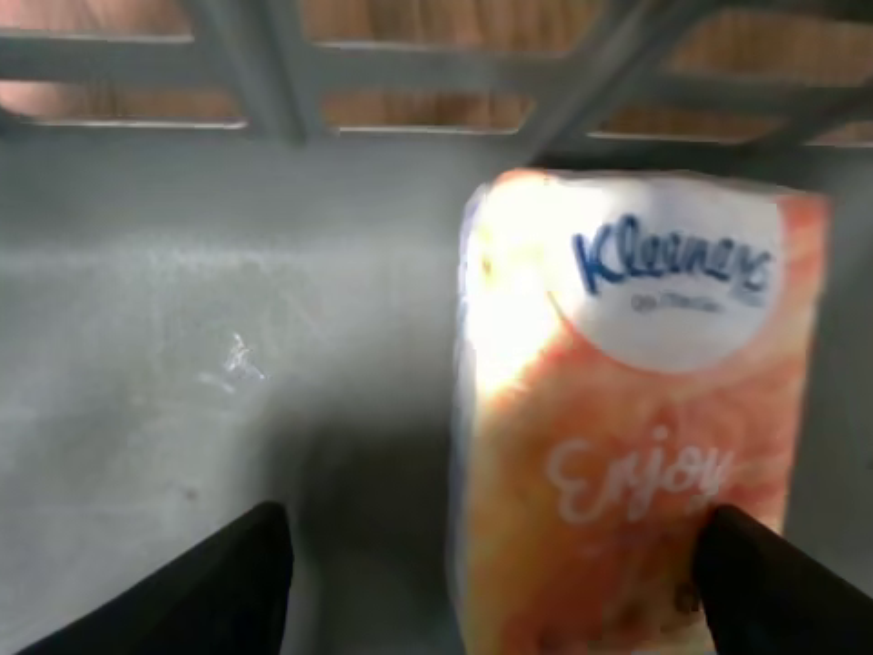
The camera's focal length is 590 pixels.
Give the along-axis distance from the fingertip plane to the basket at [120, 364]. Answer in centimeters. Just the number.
1.1
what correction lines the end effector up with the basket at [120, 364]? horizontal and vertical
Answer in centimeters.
5.8 to the left and 2.6 up
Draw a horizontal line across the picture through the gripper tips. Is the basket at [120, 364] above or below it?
above
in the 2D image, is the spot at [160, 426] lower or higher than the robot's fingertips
higher
